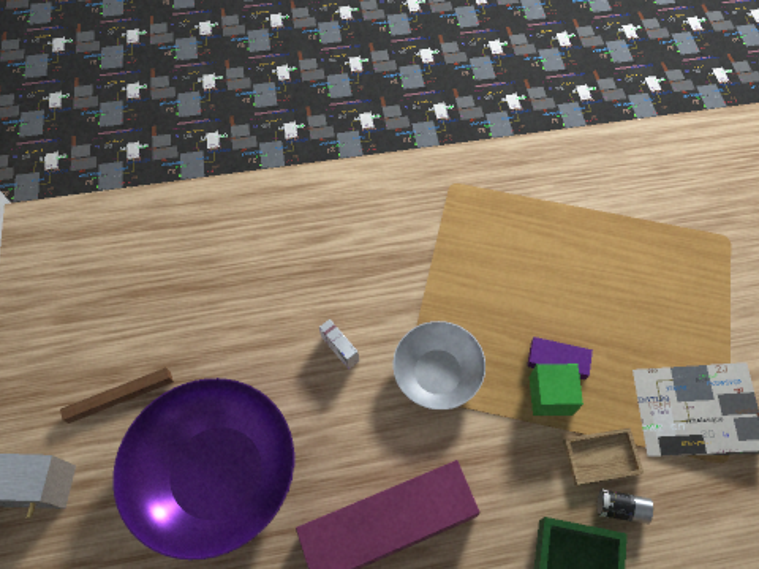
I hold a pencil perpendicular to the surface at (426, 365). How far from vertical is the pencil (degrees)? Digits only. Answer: 1
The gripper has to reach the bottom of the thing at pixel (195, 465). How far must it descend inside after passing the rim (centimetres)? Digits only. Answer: 4.7
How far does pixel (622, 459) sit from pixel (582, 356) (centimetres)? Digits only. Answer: 11.6
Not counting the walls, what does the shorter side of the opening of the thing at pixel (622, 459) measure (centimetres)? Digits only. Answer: 4.0
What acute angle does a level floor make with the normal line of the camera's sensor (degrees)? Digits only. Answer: 64
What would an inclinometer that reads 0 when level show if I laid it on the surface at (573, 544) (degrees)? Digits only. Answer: 0
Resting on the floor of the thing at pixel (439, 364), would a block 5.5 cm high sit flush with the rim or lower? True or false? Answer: False.
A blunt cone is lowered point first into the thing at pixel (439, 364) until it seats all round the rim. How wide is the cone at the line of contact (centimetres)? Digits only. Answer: 9.9
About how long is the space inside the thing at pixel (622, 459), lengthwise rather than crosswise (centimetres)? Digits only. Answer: 6.4
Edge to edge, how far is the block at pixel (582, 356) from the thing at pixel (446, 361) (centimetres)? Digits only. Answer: 5.2
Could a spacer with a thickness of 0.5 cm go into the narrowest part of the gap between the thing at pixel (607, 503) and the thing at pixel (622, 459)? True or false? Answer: True.
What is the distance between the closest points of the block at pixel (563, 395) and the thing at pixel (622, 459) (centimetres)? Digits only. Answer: 2.5
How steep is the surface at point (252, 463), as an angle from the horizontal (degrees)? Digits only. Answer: 0
